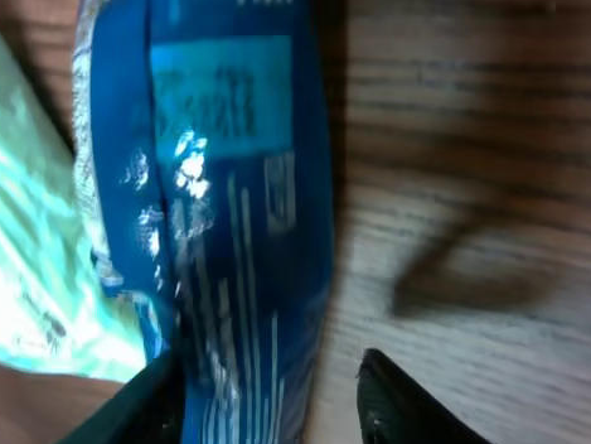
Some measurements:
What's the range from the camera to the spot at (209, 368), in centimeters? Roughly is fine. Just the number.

8

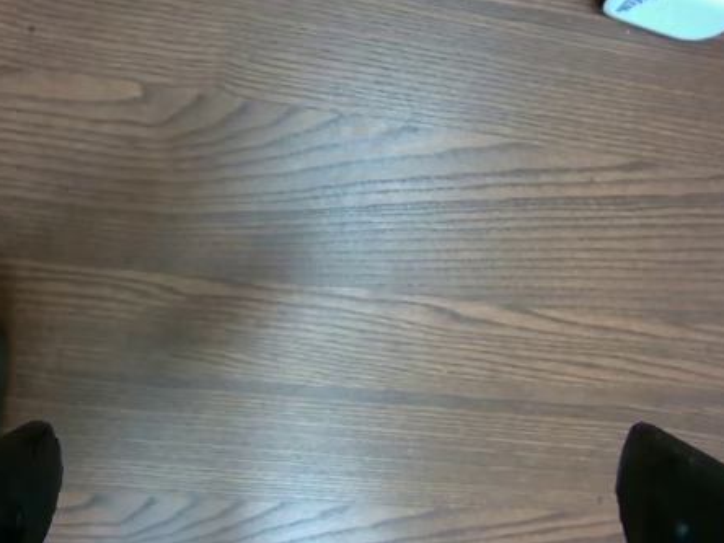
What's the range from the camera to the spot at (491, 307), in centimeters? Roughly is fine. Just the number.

40

